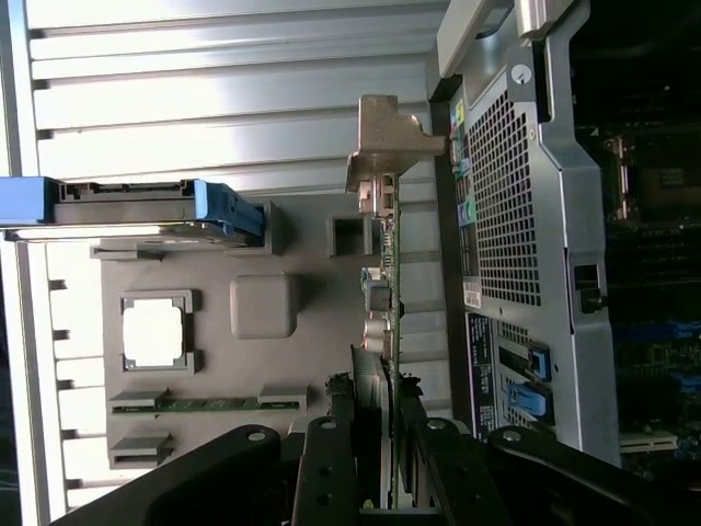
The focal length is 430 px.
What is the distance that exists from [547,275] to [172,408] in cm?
27.0

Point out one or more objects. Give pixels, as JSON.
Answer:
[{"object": "gpu", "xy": [390, 285]}]

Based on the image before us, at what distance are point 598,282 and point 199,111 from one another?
307 millimetres

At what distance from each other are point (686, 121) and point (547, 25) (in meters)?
0.224

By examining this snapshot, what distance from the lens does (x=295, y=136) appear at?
1.123 ft

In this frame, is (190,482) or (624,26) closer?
(190,482)

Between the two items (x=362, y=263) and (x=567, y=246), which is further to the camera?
(x=362, y=263)

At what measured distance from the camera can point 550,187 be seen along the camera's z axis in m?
0.183

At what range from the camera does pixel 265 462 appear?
0.304 ft

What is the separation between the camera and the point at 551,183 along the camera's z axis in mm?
182

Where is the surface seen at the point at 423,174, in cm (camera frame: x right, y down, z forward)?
(5.9, -7.4, 34.2)

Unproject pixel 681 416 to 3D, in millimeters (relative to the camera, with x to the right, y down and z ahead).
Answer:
(255, 114, 327)

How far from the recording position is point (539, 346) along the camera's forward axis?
0.208 meters

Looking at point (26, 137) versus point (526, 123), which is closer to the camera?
point (526, 123)

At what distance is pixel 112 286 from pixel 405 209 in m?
0.237

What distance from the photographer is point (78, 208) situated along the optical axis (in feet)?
0.611

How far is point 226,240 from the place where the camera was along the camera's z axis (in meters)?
0.239

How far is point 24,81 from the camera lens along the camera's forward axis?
0.341 m
